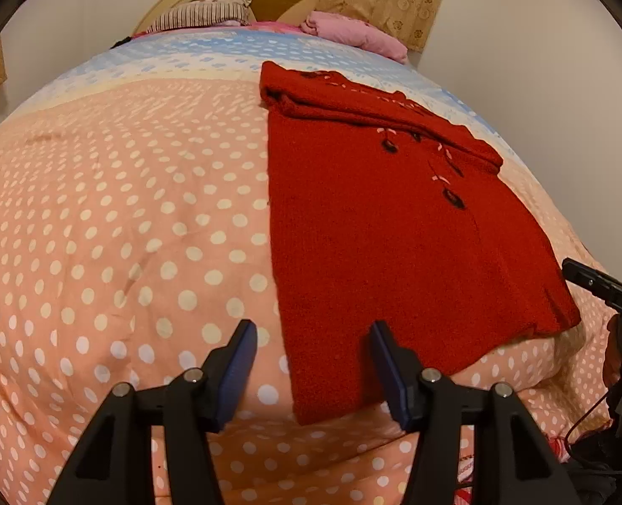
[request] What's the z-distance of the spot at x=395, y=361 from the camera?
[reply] about 8.6 cm
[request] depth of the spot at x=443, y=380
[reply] about 7.1 cm
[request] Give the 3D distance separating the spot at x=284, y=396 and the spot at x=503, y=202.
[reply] about 33.3 cm
